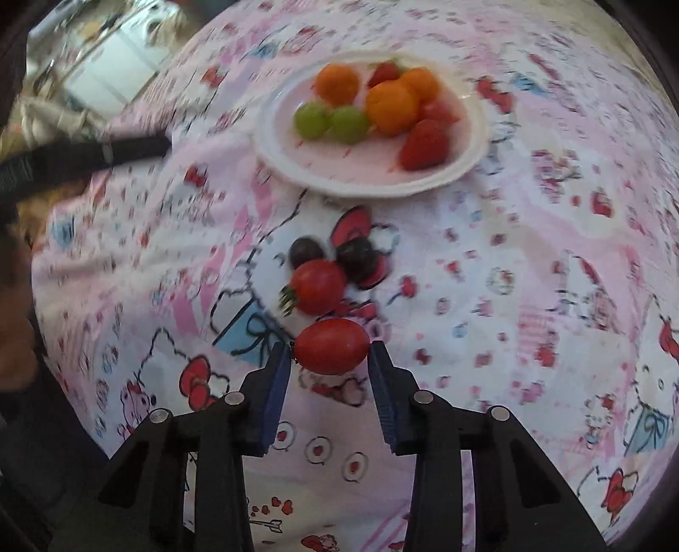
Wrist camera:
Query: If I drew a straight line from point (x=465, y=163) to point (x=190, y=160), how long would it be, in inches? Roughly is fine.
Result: I get 9 inches.
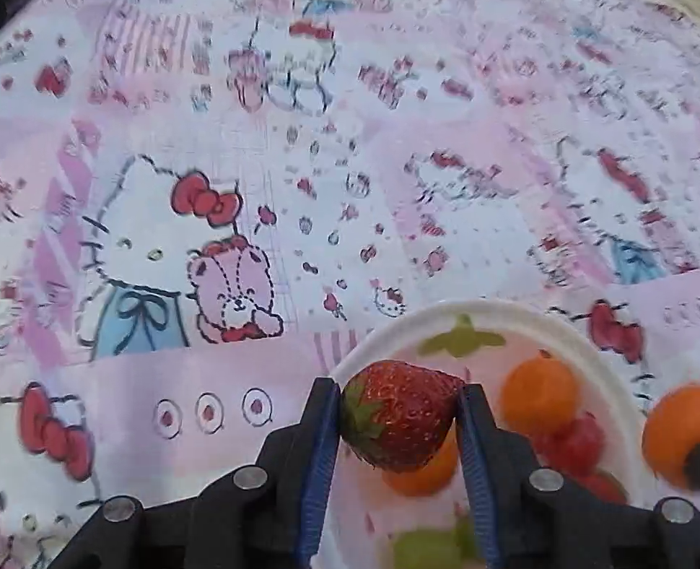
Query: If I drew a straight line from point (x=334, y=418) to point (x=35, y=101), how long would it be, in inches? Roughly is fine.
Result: I get 12 inches.
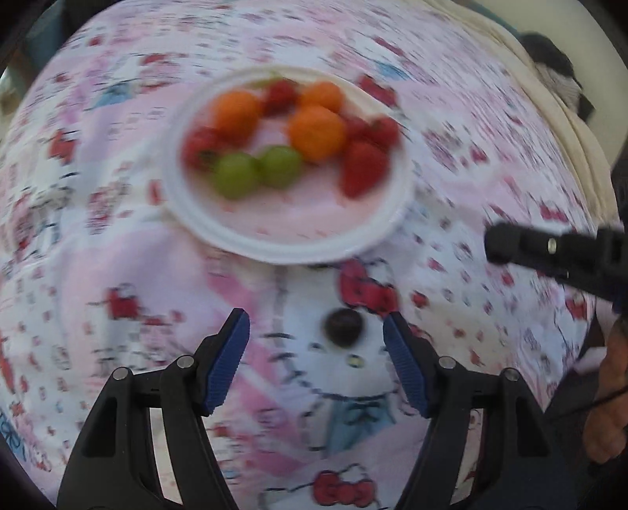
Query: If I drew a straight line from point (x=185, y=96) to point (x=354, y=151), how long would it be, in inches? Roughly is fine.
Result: I get 6 inches.
